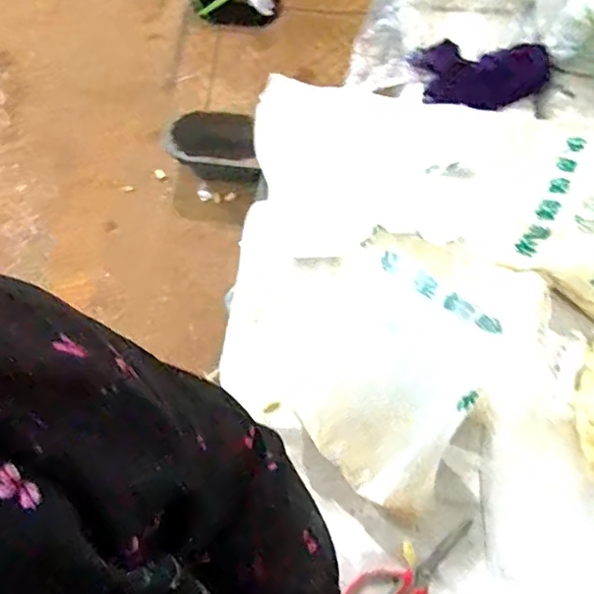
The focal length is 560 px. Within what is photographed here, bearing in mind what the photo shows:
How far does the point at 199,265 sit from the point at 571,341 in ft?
3.031

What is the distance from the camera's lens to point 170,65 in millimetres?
1525

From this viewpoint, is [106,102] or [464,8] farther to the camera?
[106,102]

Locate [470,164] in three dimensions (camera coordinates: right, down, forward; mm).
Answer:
(237, -181, 763)

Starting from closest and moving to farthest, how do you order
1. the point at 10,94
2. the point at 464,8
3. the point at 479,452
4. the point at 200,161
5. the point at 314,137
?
the point at 479,452, the point at 314,137, the point at 464,8, the point at 200,161, the point at 10,94

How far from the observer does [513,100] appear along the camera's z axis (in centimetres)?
118.9

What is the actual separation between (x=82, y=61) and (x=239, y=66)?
49.7cm

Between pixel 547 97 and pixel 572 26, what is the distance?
0.142 meters

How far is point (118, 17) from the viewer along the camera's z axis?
1635 mm

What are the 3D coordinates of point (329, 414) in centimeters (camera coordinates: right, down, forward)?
(3.9, 14.1, 66.7)

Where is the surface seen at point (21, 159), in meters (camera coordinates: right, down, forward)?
(-0.734, -0.365, 1.484)

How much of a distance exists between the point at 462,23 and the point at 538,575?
3.618 ft

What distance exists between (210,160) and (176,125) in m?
0.119

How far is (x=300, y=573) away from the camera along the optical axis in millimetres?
355

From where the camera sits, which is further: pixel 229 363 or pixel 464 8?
pixel 464 8

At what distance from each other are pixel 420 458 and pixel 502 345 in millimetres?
186

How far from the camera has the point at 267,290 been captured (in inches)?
30.24

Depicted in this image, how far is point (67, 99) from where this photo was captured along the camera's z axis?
5.035ft

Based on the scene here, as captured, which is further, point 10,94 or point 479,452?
point 10,94

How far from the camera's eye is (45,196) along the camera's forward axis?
1458mm

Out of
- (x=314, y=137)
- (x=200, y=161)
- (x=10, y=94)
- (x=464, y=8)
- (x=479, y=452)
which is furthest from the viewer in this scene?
(x=10, y=94)

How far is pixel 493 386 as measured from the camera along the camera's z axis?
0.689 m

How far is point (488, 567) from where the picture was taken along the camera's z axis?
66.7 centimetres
